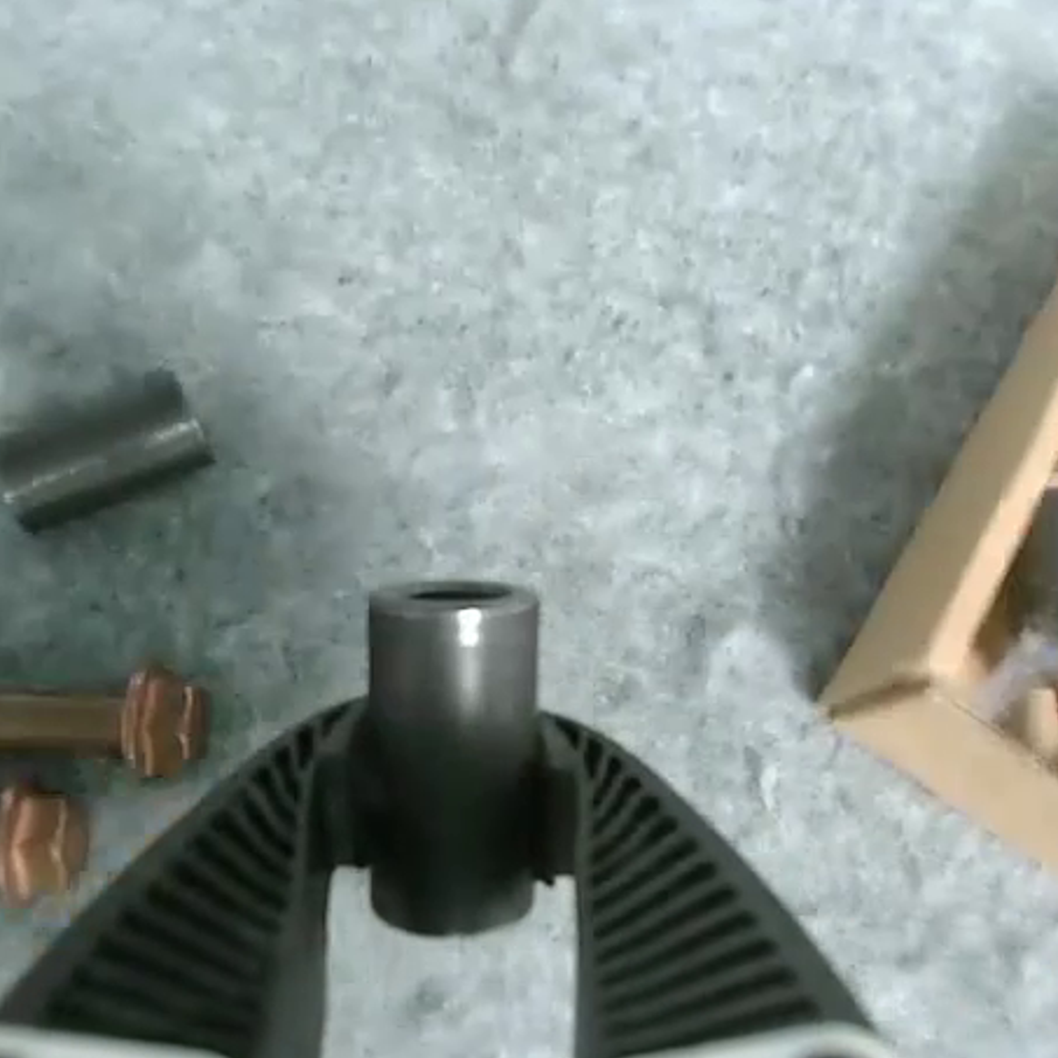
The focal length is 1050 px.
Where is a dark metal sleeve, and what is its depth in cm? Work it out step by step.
Location: (85, 458)
Edge pixels: (0, 492), (192, 412)
Size in pixels = √((192 - 0)² + (492 - 412)²) = 208 px
Real size ≈ 3.3 cm
Distance from the camera = focal length · real size / size in pixels = 1050 · 3.3 / 208 = 16.7 cm
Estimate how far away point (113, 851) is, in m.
0.17
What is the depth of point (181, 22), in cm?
22.0
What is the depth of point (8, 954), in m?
0.16
